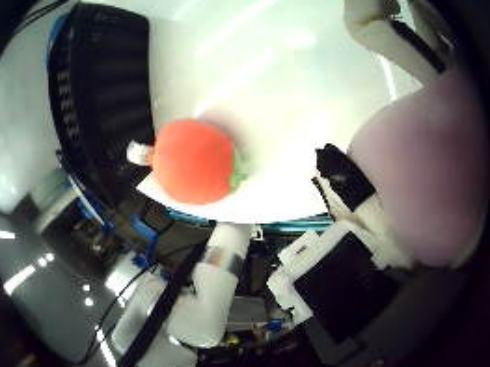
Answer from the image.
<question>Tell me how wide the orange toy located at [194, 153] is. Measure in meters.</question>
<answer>~0.090 meters</answer>
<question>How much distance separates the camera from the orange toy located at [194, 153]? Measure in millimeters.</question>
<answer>~140 millimeters</answer>
